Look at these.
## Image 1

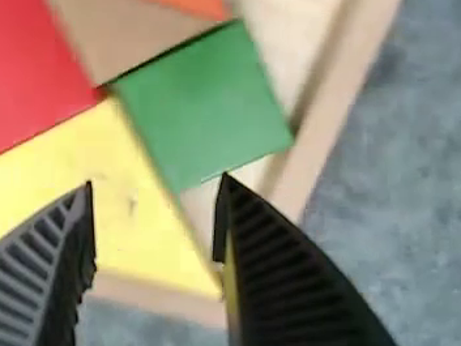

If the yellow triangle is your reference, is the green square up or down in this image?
Up.
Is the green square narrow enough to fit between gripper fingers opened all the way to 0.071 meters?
Yep.
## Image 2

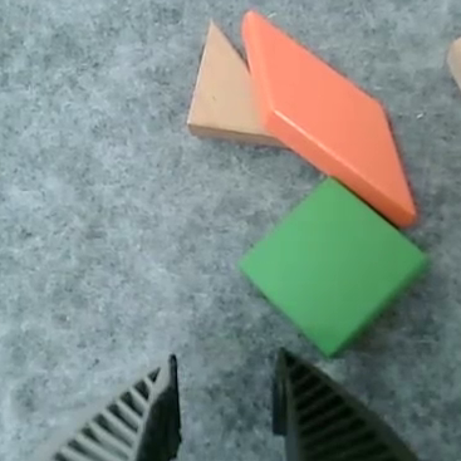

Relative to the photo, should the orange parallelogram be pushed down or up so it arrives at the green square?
Down.
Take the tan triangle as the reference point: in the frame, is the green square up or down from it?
Down.
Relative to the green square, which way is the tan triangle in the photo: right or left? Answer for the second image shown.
Left.
